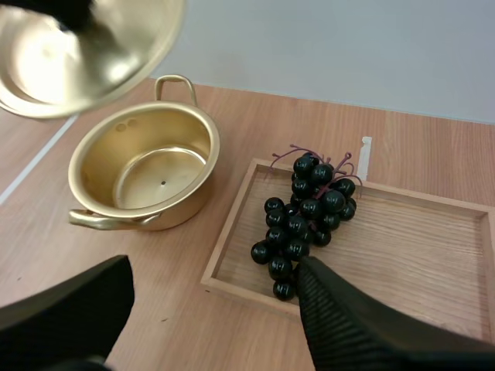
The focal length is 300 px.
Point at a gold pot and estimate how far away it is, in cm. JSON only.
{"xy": [141, 166], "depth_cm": 39.2}
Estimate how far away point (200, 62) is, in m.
0.457
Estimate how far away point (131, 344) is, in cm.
28.1
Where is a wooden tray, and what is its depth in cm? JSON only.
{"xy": [416, 250], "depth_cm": 29.6}
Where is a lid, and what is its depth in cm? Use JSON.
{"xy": [59, 71], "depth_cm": 21.4}
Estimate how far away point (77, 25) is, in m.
0.211
